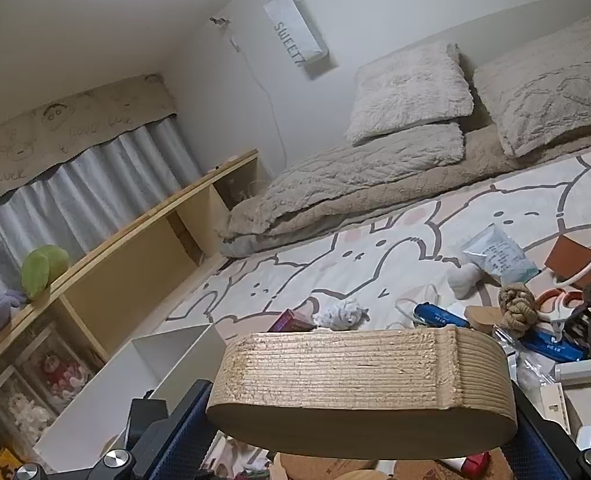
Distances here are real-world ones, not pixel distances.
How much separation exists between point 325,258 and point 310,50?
2.569 feet

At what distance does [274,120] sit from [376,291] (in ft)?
3.570

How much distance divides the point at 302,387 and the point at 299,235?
0.973m

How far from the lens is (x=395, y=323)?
0.443 m

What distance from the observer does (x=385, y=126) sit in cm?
97.7

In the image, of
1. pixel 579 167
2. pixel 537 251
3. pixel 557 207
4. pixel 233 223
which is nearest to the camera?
pixel 537 251

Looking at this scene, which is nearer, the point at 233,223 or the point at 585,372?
the point at 585,372

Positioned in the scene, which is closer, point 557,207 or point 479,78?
point 557,207

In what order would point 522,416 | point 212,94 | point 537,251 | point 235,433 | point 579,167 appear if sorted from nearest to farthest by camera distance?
1. point 522,416
2. point 235,433
3. point 537,251
4. point 579,167
5. point 212,94

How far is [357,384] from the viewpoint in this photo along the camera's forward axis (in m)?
0.076

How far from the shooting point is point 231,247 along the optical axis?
122.0cm

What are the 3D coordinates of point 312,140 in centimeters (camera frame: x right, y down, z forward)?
(6.0, -40.4, 141.8)

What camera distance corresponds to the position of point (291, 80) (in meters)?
1.326

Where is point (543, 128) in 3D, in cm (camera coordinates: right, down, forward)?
(54.1, -27.7, 64.0)

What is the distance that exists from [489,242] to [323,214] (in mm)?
600

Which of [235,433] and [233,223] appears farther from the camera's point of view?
[233,223]

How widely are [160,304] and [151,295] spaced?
71 millimetres

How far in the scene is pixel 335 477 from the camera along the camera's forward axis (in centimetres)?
25.1

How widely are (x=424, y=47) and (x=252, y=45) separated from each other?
0.693 metres

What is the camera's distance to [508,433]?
0.235ft

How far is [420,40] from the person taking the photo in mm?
1043

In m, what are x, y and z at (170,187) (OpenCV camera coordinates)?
(-0.552, -0.237, 1.493)

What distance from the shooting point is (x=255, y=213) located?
1194 millimetres
